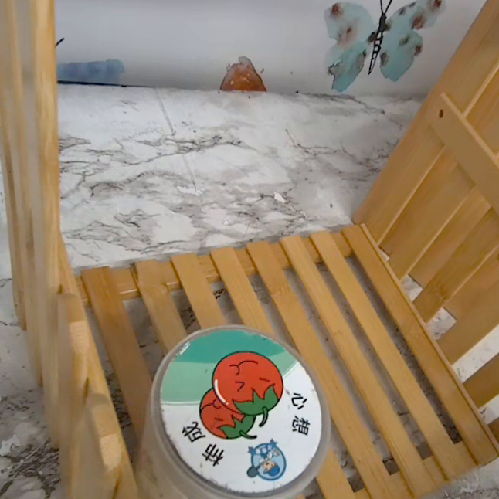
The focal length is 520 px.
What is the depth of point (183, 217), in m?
0.426
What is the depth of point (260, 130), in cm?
51.9
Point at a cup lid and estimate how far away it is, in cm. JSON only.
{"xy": [245, 423], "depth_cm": 22.6}
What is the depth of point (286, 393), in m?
0.241
